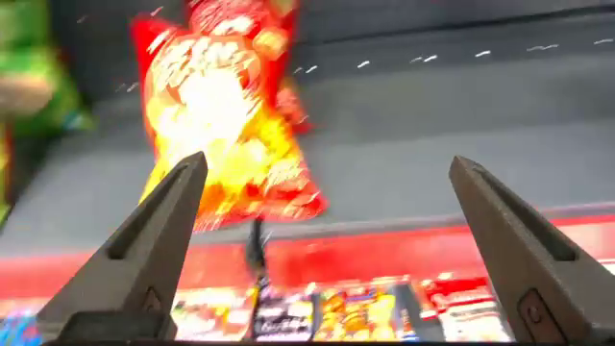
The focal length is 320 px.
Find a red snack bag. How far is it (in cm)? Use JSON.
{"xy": [209, 114], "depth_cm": 22.8}
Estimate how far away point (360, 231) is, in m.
0.231
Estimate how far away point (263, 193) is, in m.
0.237
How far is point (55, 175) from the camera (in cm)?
31.9
